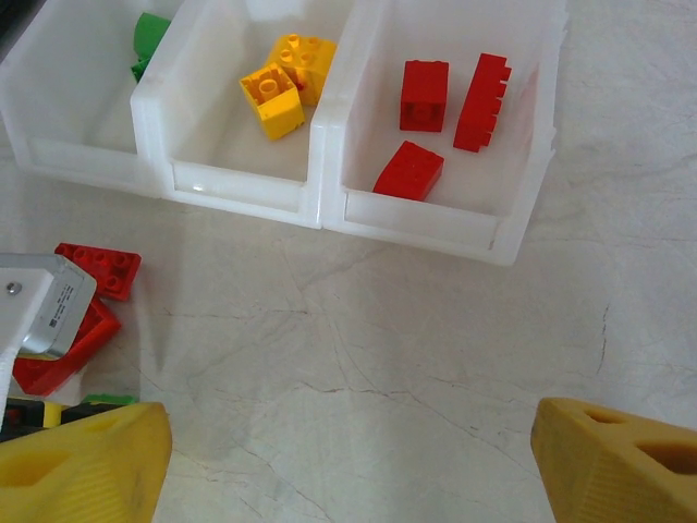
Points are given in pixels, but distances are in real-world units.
Q: Please estimate how far pixel x=468, y=355 lies from pixel x=51, y=352.
A: Straight line: 22.1 centimetres.
Q: What is the distance between the camera and pixel x=259, y=229?
A: 31.4 centimetres or so.
Q: Estimate the real-world distance between pixel x=279, y=244 and pixel x=259, y=229.
A: They're about 2.0 centimetres apart.
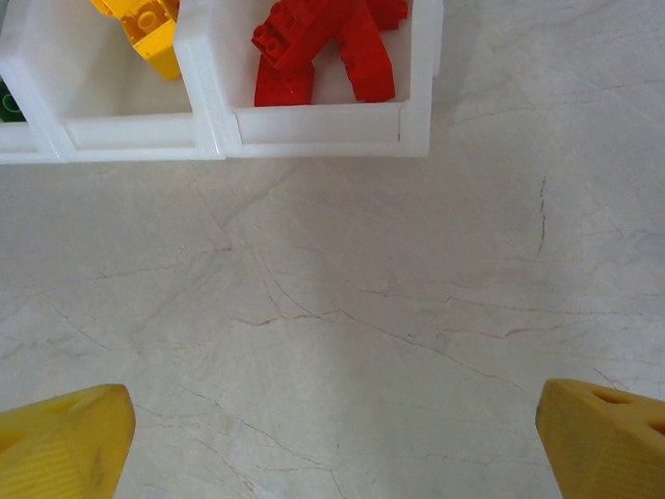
Q: Please estimate how far pixel x=510, y=189 lies from pixel x=72, y=416.
A: Straight line: 22.5 centimetres.
Q: What is the distance between the camera and pixel x=54, y=394?
A: 27.2 centimetres or so.
Q: Estimate the real-world distance between pixel x=528, y=263 and pixel x=54, y=394.
A: They're about 31.0 centimetres apart.
